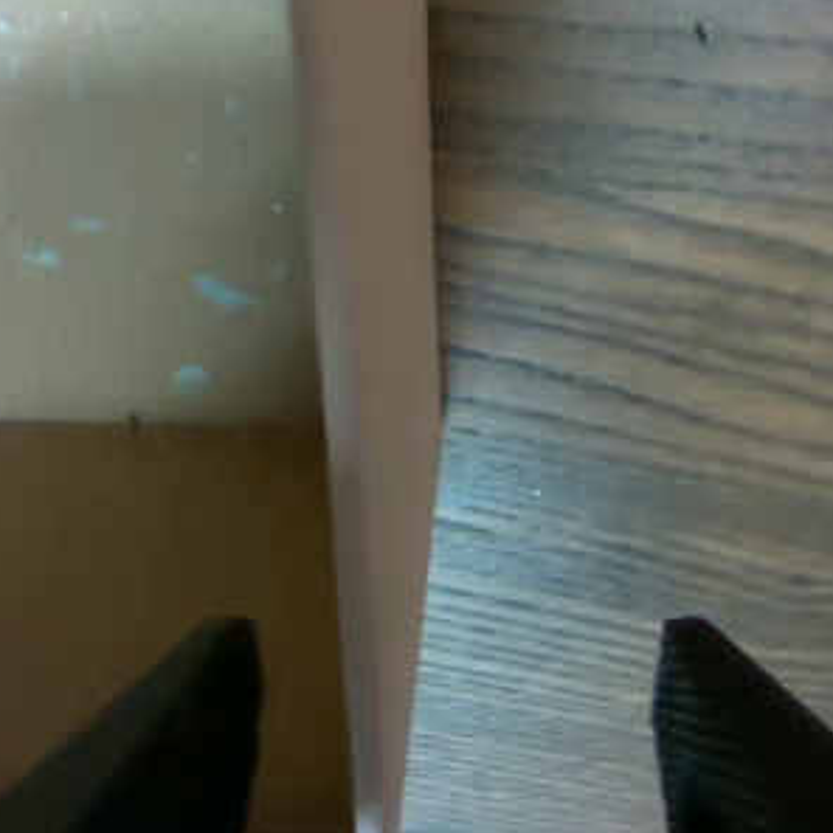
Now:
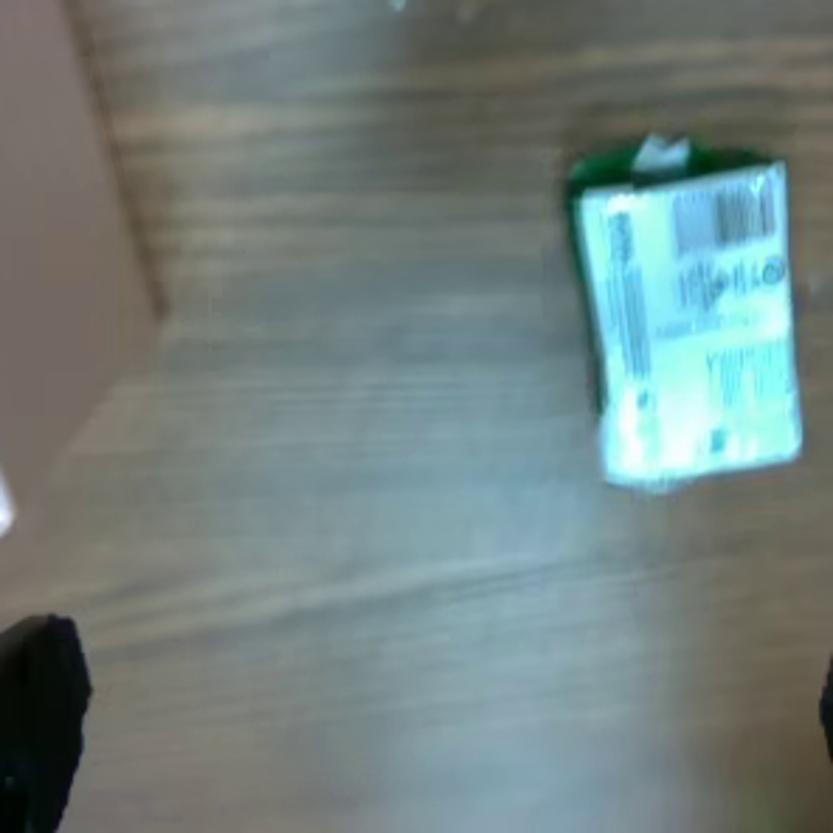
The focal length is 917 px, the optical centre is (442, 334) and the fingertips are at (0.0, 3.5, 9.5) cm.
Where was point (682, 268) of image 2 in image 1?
out of view
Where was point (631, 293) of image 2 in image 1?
out of view
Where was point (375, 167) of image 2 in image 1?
[731, 338]
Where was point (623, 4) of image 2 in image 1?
out of view
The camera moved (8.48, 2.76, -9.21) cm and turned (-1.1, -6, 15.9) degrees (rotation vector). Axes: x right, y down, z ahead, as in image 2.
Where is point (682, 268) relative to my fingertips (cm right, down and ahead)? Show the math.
Same point in image 1: out of view, so can't triangulate
Depth: about 23.4 cm
Right of the camera = (x - centre x) * depth / focal length = (682 - 442) * 23.4 / 917 = 6.1 cm
Down from the camera = (y - centre y) * depth / focal length = (268 - 334) * 23.4 / 917 = -1.7 cm
Offset = (right, down, depth) - fingertips = (6.1, -1.7, 23.4) - (0.0, 3.5, 9.5) = (6.1, -5.2, 13.9) cm
Between the fingers? no
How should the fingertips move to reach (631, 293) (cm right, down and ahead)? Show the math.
Same point in image 1: out of view, so can't triangulate
Depth: about 23.7 cm
Right of the camera = (x - centre x) * depth / focal length = (631 - 442) * 23.7 / 917 = 4.9 cm
Down from the camera = (y - centre y) * depth / focal length = (293 - 334) * 23.7 / 917 = -1.1 cm
Offset = (right, down, depth) - fingertips = (4.9, -1.1, 23.7) - (0.0, 3.5, 9.5) = (4.9, -4.6, 14.2) cm
Between the fingers? no
